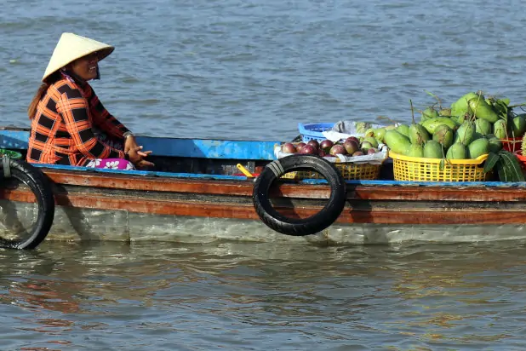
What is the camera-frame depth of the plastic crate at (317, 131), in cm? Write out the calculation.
Edges: (297, 126), (334, 126)
Actual size parallel to the image plane ≈ 25.9 cm
Size in pixels = 334 − 297 = 37 px
Focal length ≈ 2110 px
Depth = focal length × actual size ÷ size in pixels = 2110 × 25.9 ÷ 37 = 1477.0 cm
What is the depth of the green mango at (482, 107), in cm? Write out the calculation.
Edges: (471, 98), (494, 122)
Actual size parallel to the image plane ≈ 21.4 cm
Size in pixels = √((494 − 471)² + (122 − 98)²) = 33 px
Depth = focal length × actual size ÷ size in pixels = 2110 × 21.4 ÷ 33 = 1368.3 cm
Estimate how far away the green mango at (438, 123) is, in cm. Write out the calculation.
Edges: (423, 127), (455, 121)
Actual size parallel to the image plane ≈ 20.4 cm
Size in pixels = √((455 − 423)² + (127 − 121)²) = 33 px
Depth = focal length × actual size ÷ size in pixels = 2110 × 20.4 ÷ 33 = 1304.4 cm
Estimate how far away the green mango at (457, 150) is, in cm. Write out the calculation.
Edges: (446, 152), (467, 152)
Actual size parallel to the image plane ≈ 12.7 cm
Size in pixels = 467 − 446 = 21 px
Depth = focal length × actual size ÷ size in pixels = 2110 × 12.7 ÷ 21 = 1276.0 cm
